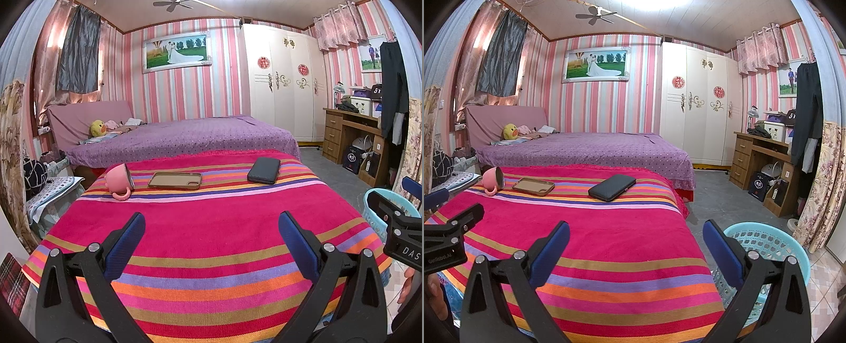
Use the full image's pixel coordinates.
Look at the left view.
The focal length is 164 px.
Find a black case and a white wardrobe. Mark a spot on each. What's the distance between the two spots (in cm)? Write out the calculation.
Black case: at (264, 170), depth ~ 45.5 cm
White wardrobe: at (285, 78), depth ~ 218.6 cm
Gap across the image ~ 181.2 cm
Depth gap = 218.6 - 45.5 = 173.1 cm
Total distance = sqrt(gap across the image**2 + depth gap**2) = sqrt(181.2**2 + 173.1**2) = 250.6 cm
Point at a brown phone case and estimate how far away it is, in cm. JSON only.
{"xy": [175, 180], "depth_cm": 45.4}
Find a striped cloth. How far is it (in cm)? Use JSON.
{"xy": [206, 232], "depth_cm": 26.8}
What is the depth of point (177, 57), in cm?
252.5
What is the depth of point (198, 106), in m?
2.932
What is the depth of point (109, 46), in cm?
187.6
